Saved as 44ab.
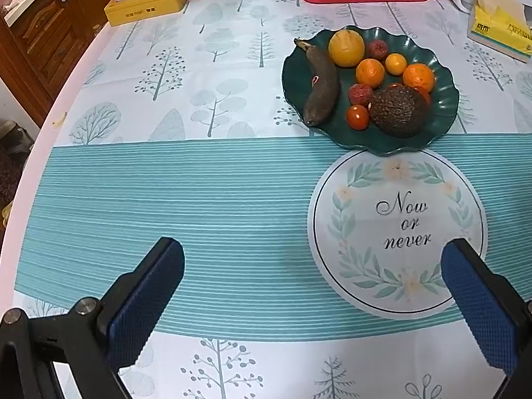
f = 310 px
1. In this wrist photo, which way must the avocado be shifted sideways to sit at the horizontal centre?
left
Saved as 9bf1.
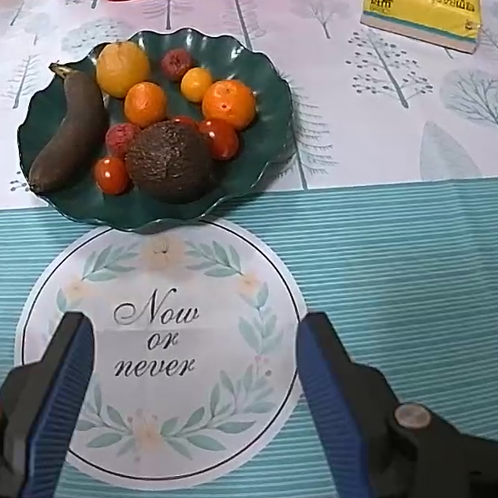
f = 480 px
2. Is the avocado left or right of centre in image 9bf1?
left
